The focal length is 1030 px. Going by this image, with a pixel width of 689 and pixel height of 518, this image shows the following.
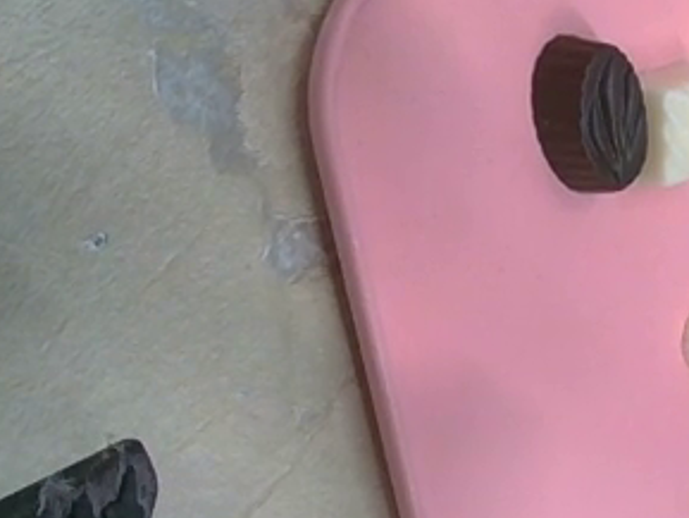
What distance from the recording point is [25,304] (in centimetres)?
17.9

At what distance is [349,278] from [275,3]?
0.172 feet

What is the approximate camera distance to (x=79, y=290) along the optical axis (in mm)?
183

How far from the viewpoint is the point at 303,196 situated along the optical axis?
0.662ft

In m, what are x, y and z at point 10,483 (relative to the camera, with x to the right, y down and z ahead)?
(-0.055, 0.038, 0.183)

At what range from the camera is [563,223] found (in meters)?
0.236

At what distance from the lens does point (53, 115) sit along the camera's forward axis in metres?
0.176

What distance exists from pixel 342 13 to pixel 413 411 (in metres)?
0.086

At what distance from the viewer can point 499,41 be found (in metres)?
0.217

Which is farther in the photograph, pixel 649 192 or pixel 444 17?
pixel 649 192

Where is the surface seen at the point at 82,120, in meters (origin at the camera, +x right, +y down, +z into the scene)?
(-0.042, -0.022, 0.178)

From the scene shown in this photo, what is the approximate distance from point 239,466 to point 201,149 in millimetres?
61

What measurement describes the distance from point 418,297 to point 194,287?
0.049m

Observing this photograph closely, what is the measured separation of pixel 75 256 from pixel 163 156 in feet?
0.074

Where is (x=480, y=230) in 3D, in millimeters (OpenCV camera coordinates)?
(30, -6, 224)

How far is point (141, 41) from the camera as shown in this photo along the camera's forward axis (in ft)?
0.595

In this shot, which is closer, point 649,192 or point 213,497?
point 213,497

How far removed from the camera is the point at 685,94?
0.229 meters

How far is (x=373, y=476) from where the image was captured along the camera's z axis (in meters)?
0.222

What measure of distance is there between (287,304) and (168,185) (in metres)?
0.033
